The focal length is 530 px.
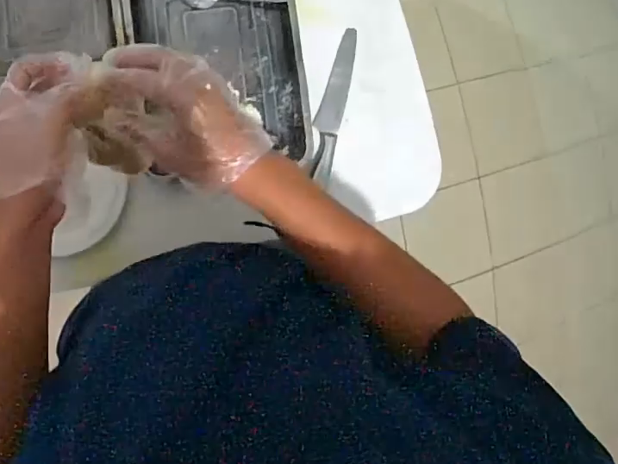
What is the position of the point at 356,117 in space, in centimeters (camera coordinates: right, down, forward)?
(7.6, -17.1, 79.7)

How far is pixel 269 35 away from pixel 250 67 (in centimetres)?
5.9

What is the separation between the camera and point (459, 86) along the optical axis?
160.0cm

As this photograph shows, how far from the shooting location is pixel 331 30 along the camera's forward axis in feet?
2.570

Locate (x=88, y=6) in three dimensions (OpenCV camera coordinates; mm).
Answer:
(-325, -347, 707)

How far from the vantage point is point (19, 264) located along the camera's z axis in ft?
1.213

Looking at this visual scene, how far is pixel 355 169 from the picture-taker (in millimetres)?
800

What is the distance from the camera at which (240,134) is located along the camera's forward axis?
43.2cm

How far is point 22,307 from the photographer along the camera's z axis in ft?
1.235

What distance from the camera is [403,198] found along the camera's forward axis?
0.824 m

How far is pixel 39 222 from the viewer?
377 millimetres

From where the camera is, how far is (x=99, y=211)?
69.9 cm

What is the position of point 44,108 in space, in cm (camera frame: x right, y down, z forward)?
(-20.2, -9.5, 36.6)
